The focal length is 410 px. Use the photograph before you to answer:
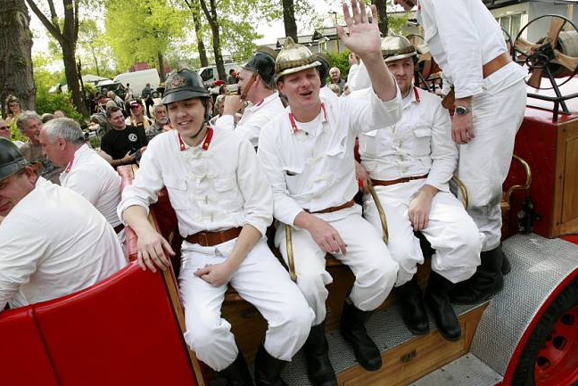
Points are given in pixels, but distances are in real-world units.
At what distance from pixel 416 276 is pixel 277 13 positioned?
45.3ft

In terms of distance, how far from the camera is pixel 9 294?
62.8 inches

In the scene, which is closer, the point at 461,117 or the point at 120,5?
the point at 461,117

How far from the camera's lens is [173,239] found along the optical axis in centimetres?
258

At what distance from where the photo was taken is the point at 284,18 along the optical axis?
14097mm

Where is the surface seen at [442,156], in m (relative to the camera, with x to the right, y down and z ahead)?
(0.97, -0.23, 2.62)

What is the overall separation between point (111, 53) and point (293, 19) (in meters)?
47.7

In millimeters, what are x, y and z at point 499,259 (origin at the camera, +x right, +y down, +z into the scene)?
(1222, 389, 2451)

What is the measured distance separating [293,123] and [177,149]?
0.71 metres

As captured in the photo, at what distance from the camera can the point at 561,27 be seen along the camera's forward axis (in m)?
2.56

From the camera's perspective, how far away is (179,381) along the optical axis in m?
1.76

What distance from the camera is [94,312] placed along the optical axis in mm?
1552

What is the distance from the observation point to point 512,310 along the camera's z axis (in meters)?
2.35

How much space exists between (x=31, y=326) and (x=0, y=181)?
682 millimetres

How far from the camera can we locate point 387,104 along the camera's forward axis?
6.95ft

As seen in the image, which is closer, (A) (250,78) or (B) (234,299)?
(B) (234,299)

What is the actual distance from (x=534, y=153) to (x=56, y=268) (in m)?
2.77

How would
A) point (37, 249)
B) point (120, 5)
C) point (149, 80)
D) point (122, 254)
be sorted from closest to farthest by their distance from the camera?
1. point (37, 249)
2. point (122, 254)
3. point (120, 5)
4. point (149, 80)

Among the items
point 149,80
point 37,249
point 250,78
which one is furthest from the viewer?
point 149,80

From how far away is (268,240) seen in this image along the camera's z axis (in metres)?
2.68

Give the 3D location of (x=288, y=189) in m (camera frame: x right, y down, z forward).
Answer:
(-0.01, -0.02, 2.54)

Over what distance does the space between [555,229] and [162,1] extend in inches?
763
